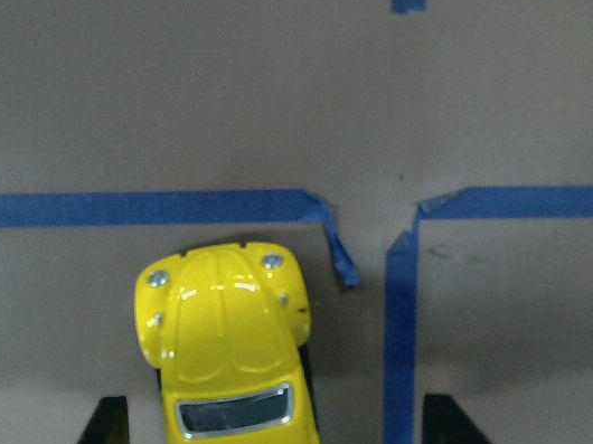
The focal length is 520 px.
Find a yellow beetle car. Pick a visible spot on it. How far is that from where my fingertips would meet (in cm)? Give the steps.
Where the fingertips would meet: at (277, 406), depth ≈ 16.0 cm
Yellow beetle car: at (225, 374), depth ≈ 13.6 cm
Forward = object depth - fingertip depth = 13.6 - 16.0 = -2.4 cm
Right of the fingertips ≈ -1.6 cm
Down from the fingertips ≈ -1.7 cm
Straight-line distance = √(forward² + right² + down²) = √((-2.4)² + (-1.6)² + (-1.7)²) = 3.3 cm
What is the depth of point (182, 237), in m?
0.160
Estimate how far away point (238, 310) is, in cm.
14.0
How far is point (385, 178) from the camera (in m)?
0.159
